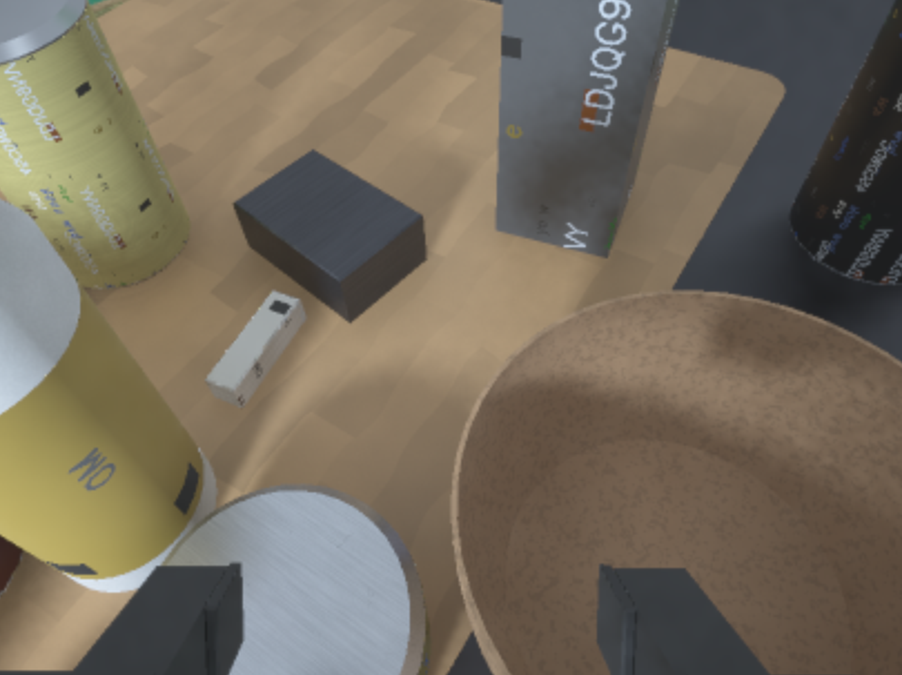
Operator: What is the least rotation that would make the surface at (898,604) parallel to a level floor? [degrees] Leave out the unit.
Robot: 69
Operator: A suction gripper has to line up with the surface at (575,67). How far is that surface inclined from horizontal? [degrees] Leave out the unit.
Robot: 90
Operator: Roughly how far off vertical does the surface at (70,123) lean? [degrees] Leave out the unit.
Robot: 0
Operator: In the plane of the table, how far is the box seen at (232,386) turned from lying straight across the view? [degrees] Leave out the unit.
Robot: 66
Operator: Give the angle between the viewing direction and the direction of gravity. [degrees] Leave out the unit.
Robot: 36
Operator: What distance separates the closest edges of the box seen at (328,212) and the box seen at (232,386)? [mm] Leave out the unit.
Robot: 11
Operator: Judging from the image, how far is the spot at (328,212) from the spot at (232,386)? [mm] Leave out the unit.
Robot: 88
